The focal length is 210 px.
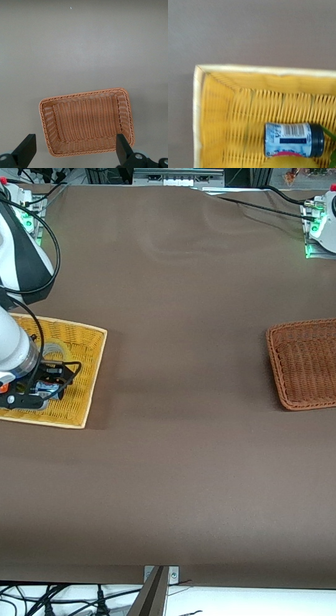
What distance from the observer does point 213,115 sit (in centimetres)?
28.5

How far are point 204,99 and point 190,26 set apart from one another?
11.7 cm

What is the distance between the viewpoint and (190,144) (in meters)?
0.334

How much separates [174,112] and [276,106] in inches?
6.17

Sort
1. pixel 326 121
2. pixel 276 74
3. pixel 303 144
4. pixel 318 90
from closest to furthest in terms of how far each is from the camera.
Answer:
pixel 276 74 < pixel 303 144 < pixel 318 90 < pixel 326 121

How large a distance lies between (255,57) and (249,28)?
4.2cm

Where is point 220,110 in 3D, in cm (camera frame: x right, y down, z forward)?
(-4.3, 3.7, 29.6)

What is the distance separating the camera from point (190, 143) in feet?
1.097

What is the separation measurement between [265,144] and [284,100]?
0.073 m

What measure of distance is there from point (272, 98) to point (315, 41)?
0.337 feet

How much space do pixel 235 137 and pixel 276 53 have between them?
0.461 feet

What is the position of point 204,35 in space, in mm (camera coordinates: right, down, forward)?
(-67, -69, 315)

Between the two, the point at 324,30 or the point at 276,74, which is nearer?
the point at 276,74

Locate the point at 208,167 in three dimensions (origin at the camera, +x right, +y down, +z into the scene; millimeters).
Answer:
(-61, 117, 290)

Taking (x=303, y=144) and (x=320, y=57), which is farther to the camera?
(x=320, y=57)

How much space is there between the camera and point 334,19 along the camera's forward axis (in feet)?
0.979

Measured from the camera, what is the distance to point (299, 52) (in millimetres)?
307

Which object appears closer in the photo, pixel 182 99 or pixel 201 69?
pixel 201 69

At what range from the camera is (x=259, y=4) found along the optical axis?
0.305 m

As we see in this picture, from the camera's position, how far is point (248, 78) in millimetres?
265

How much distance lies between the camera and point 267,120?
31.3cm

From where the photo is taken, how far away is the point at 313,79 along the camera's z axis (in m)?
0.250

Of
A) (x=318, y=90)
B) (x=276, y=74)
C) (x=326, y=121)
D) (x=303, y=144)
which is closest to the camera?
(x=276, y=74)
